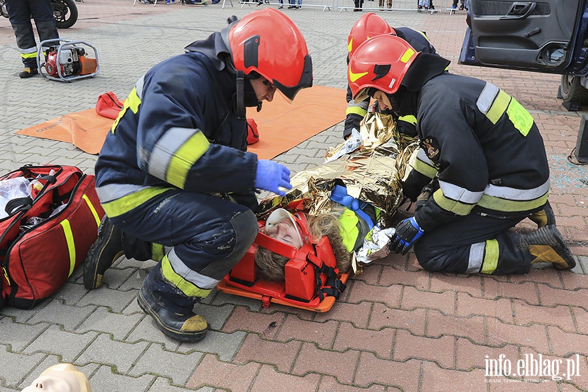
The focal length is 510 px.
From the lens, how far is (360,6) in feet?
56.9

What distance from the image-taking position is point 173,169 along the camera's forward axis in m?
2.14

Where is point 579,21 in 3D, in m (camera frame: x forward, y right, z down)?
(4.88, 2.71, -1.65)

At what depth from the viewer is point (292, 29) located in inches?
91.8

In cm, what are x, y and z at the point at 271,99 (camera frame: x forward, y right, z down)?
(253, -11, -47)

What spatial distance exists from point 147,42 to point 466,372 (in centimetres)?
1103

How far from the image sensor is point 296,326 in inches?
104

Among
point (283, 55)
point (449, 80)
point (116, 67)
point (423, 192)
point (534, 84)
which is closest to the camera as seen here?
point (283, 55)

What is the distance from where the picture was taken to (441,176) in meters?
2.79

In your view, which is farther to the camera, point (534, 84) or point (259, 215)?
point (534, 84)

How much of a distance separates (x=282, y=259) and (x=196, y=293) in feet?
1.62

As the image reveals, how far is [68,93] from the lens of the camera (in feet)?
23.7

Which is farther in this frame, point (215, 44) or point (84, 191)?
point (84, 191)

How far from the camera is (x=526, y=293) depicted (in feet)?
9.34

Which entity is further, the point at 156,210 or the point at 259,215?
the point at 259,215

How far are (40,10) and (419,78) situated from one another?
7.04 m

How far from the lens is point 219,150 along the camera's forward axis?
219cm

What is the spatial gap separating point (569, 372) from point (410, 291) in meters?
0.87

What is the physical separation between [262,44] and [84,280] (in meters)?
1.71

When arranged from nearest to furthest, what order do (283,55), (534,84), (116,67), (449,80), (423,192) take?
(283,55) < (449,80) < (423,192) < (534,84) < (116,67)

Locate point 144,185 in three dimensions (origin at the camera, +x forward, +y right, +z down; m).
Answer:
(2.44, -0.71, -0.05)

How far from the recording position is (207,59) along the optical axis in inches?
94.0

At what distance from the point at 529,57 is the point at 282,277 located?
3878 millimetres
